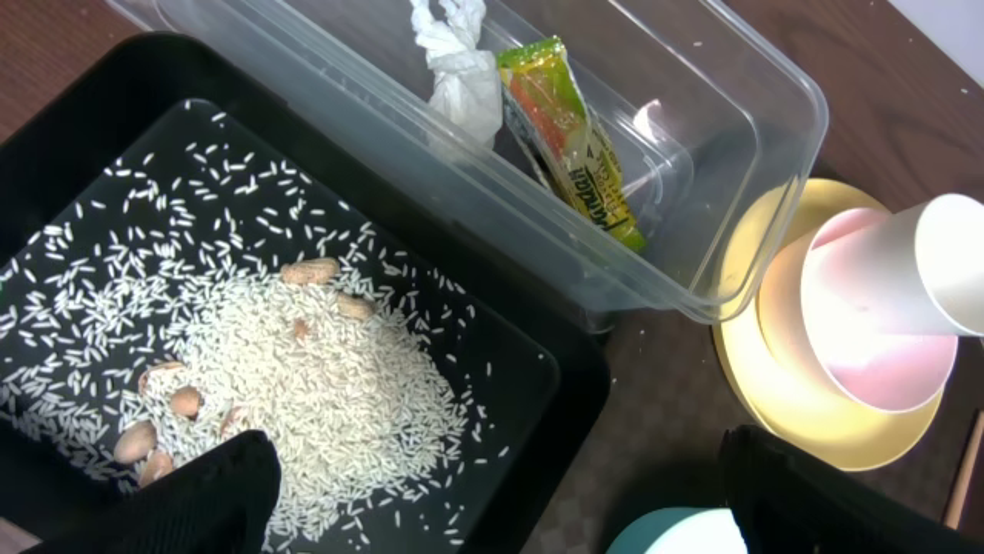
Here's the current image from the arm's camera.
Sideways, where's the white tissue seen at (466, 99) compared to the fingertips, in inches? 0.6 in left
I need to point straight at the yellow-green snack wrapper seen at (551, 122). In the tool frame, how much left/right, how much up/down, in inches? 1.2 in right, 1.1 in up
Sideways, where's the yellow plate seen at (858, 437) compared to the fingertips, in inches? 9.1 in right
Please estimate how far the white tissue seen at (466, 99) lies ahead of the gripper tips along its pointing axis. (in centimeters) 19.8 cm
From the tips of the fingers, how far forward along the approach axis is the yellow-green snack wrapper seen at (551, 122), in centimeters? 21.7 cm
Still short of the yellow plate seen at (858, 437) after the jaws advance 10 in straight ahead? no
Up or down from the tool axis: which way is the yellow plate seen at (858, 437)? down
